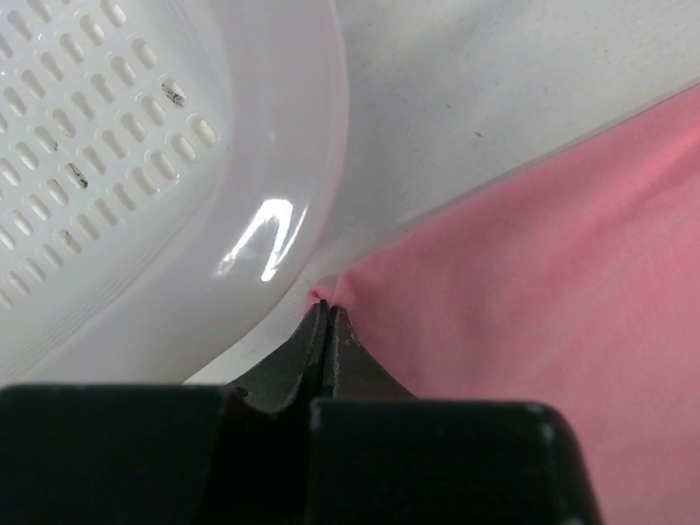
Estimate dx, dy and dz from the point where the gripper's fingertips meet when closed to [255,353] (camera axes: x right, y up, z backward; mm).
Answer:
(-31, -17, -20)

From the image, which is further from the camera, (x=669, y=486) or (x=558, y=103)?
(x=669, y=486)

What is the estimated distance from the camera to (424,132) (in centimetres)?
14.7

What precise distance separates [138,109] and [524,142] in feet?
0.447

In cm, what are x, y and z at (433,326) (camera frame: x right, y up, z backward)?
(3.2, -2.3, -16.1)

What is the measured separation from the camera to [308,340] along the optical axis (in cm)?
10.8

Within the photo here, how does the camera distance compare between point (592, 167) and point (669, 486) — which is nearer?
point (592, 167)

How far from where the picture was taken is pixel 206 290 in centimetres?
16.4

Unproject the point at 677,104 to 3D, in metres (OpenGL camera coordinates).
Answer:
(0.108, 0.053, -0.139)

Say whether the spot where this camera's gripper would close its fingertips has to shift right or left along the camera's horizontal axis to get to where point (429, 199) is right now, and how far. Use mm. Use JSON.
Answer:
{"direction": "right", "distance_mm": 35}

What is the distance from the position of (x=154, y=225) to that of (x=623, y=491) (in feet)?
0.691

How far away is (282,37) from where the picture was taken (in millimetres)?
144

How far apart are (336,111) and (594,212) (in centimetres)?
9.6

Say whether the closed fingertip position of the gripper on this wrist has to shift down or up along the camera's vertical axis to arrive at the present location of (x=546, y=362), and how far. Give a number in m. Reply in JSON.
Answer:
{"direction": "down", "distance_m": 0.019}

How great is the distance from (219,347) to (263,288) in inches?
1.22

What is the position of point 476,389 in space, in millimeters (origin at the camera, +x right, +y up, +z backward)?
(49, -48, -164)

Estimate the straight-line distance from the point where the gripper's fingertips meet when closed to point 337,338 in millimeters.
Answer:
40

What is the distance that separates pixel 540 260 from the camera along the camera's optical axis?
153 millimetres

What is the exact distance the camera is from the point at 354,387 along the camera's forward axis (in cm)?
7.9

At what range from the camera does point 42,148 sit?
15.7 cm

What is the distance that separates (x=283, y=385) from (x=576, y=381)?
0.423ft

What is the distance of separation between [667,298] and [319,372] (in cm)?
13.5

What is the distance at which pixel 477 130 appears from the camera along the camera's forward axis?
0.478 feet

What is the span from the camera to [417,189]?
151mm

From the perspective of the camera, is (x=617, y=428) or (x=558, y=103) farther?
(x=617, y=428)
